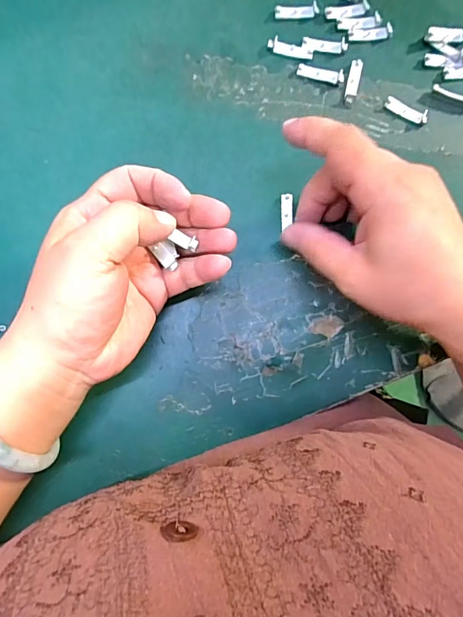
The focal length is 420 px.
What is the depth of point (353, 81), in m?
0.277
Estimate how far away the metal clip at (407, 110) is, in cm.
27.8
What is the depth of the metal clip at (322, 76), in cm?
27.7
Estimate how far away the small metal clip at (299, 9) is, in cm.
27.9
